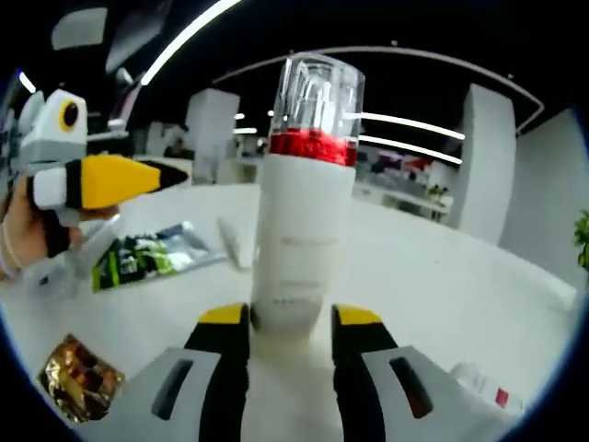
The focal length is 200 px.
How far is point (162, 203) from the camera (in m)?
0.369
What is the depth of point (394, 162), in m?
4.361
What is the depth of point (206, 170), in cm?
331.6
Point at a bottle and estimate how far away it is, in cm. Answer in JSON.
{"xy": [309, 160], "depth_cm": 7.2}
